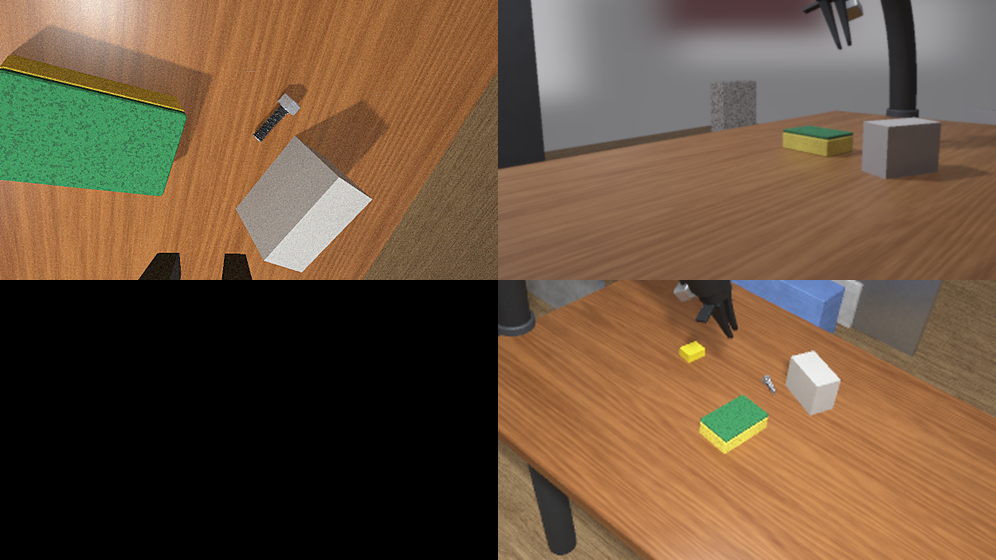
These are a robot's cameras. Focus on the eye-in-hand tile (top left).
> How far left or right of the fingertips is the block near [299, 207]? I need it in inches. Positive means left.
-2.3
> Report the horizontal and vertical correction that brings the gripper in line with the sponge near [82, 129]. I need it in inches. Positive means left and down.
[3.7, -0.3]
> What's the left-right, up-down, front-back correction to get the jaws on the bolt? I need it in inches. Positive means left and down and forward.
[-1.6, -0.1, 8.3]
> How far in front of the end effector tip, along its axis, is the sponge near [82, 129]? I need it in inches.
5.1
> if the hand moves 20 inches straight ahead, does it still fall short of the block near [299, 207]
No
